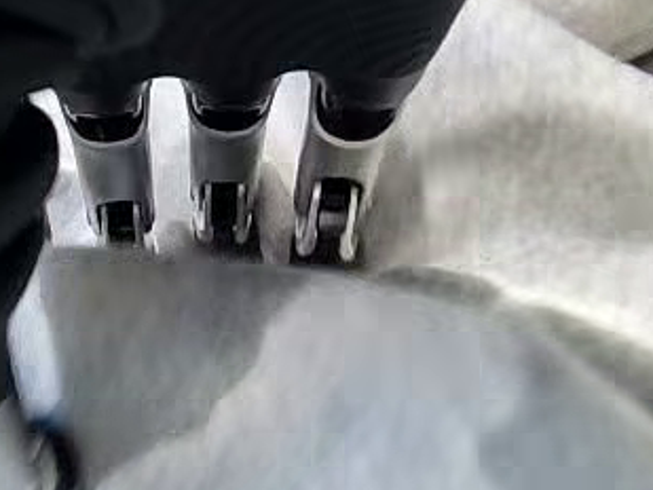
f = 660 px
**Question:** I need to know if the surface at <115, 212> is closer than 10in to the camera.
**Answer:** Yes

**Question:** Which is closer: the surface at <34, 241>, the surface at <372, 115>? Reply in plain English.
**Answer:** The surface at <34, 241>, by the look of it.

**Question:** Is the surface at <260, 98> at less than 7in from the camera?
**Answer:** Yes

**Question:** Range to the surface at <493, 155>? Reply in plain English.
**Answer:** Maybe 5.8in.

